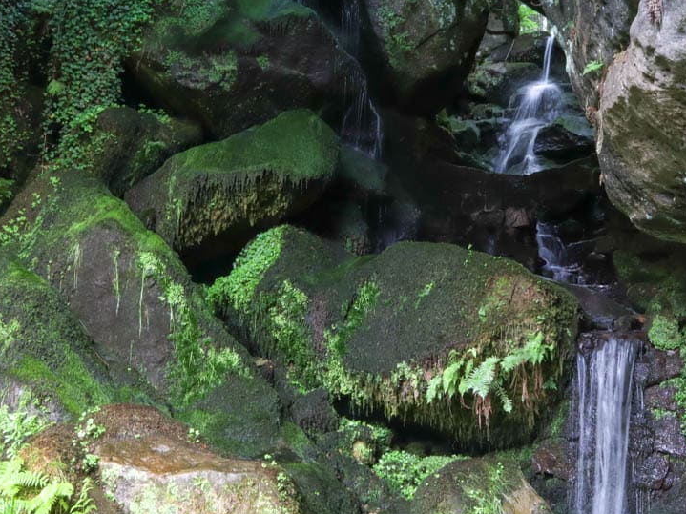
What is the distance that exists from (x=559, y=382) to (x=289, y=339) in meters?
3.25

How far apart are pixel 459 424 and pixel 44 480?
436cm

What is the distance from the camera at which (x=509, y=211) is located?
12.4 m

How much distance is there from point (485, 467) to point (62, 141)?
695 centimetres

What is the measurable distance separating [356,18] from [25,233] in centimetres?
679

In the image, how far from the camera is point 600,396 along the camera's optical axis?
838 centimetres

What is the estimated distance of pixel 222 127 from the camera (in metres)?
10.9

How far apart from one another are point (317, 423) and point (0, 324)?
3440mm

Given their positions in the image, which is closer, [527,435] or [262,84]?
[527,435]

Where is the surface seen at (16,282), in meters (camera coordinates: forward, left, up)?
(8.06, 3.36, -0.26)

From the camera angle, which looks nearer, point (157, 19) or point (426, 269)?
point (426, 269)

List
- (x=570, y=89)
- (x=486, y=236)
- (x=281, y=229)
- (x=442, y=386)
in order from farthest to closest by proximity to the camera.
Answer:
(x=570, y=89) → (x=486, y=236) → (x=281, y=229) → (x=442, y=386)

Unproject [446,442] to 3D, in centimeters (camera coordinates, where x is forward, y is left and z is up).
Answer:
(872, -122, -217)

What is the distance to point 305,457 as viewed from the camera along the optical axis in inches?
319

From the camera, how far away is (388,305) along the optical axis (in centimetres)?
881

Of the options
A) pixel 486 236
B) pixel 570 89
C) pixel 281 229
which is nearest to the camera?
pixel 281 229

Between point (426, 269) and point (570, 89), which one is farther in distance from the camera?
point (570, 89)

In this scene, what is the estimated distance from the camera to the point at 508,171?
14.7 metres

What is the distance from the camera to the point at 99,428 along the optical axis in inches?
269

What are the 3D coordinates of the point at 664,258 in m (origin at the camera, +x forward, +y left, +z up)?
(9.57, -4.27, -0.03)

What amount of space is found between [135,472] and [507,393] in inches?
156

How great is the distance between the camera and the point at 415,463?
27.3 feet

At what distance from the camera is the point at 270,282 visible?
9.49 meters
